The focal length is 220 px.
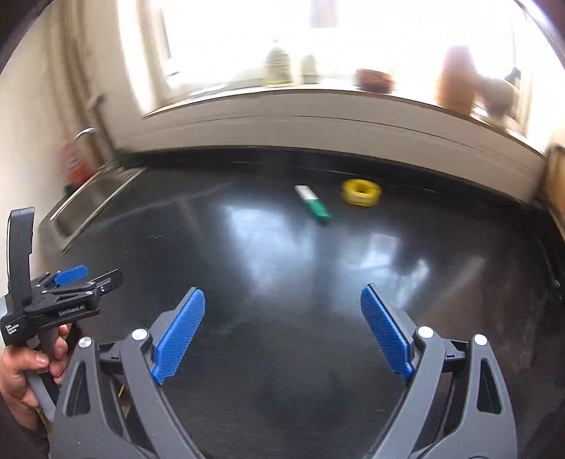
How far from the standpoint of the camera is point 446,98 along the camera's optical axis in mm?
253

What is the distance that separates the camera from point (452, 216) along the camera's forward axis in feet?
1.04

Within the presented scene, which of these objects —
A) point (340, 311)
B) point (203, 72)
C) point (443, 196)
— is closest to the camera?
point (340, 311)

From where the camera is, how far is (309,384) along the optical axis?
180mm

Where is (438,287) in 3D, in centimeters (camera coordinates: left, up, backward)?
(-20.8, -7.2, -23.2)

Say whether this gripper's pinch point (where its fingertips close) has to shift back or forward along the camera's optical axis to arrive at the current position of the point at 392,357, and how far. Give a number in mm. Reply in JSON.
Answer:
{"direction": "back", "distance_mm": 57}

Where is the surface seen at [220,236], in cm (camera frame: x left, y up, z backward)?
(10.3, -0.4, -34.6)

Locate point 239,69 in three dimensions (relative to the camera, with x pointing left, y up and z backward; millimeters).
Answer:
(108, 401, -415)

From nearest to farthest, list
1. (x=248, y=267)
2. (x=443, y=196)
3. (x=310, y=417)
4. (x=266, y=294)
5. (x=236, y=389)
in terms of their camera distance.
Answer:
(x=310, y=417) < (x=236, y=389) < (x=266, y=294) < (x=248, y=267) < (x=443, y=196)

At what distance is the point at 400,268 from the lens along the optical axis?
263 mm

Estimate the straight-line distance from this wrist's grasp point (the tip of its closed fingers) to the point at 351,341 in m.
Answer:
0.13

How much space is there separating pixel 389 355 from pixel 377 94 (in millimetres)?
399

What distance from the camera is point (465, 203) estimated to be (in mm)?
337

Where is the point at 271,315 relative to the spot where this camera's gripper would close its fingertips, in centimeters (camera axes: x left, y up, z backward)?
(1.5, -5.8, -11.3)

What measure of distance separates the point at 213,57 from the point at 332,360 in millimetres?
663

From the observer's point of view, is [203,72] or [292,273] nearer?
[292,273]

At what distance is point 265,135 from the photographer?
46.1 cm

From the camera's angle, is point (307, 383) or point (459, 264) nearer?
point (307, 383)

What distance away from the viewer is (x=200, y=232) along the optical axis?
1.174 ft

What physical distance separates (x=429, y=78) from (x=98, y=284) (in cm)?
60.3

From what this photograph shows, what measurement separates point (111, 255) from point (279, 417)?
41.1 cm

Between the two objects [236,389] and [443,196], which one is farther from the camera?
[443,196]

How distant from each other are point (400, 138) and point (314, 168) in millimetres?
198

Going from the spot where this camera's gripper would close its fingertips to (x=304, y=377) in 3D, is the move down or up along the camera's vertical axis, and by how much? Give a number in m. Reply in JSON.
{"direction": "down", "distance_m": 0.110}

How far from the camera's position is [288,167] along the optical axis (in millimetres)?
479

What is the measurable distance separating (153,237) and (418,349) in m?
0.42

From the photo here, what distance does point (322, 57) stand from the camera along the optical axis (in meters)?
0.34
